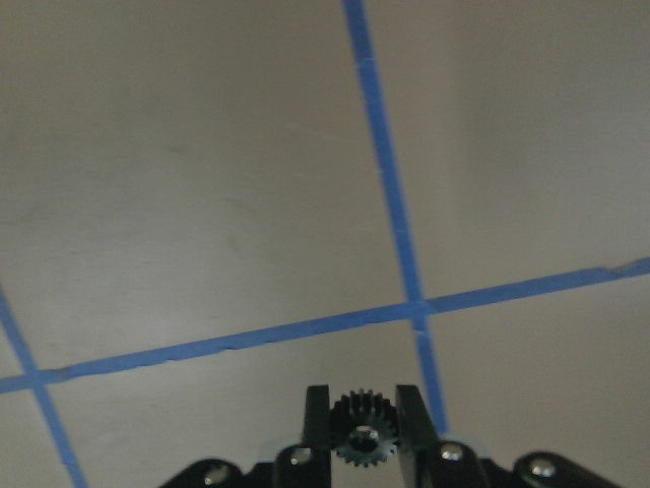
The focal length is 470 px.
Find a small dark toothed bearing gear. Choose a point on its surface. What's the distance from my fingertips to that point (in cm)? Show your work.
Where the fingertips would meet: at (361, 414), depth ≈ 16.0 cm
Small dark toothed bearing gear: at (362, 417), depth ≈ 13.5 cm
Forward = object depth - fingertip depth = 13.5 - 16.0 = -2.5 cm
Right of the fingertips ≈ -0.2 cm
Down from the fingertips ≈ -0.8 cm
Distance = √(forward² + right² + down²) = √((-2.5)² + (-0.2)² + (-0.8)²) = 2.6 cm
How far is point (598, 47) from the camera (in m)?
0.236
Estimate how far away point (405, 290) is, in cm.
27.2
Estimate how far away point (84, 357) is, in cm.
28.7
